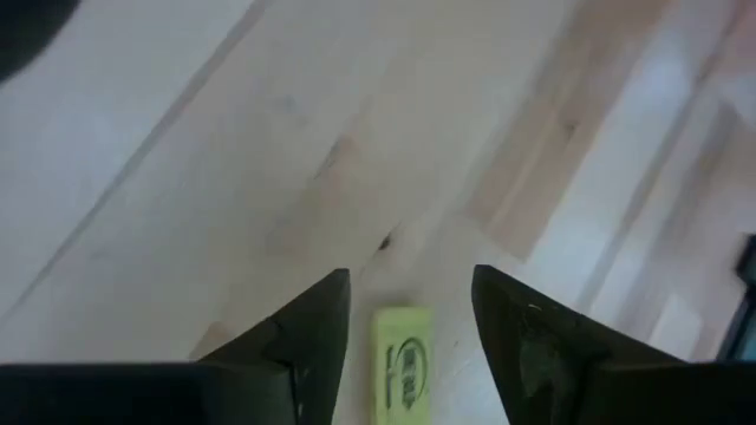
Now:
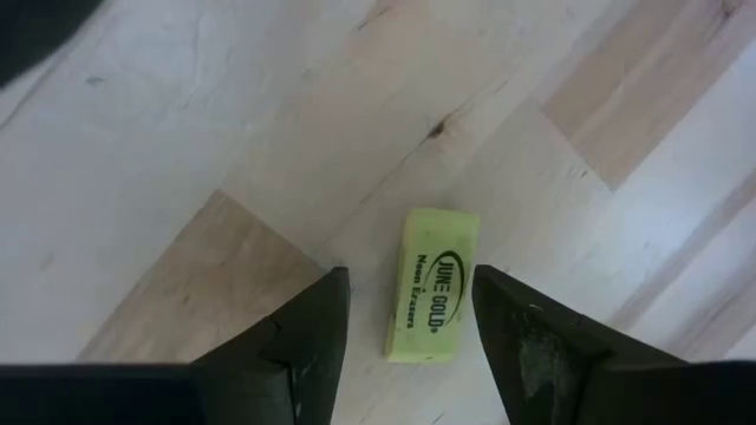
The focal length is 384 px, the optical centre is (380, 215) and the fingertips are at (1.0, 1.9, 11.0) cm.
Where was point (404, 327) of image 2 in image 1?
[384, 409]
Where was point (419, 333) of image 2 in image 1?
[397, 411]
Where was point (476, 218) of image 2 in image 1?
[427, 308]
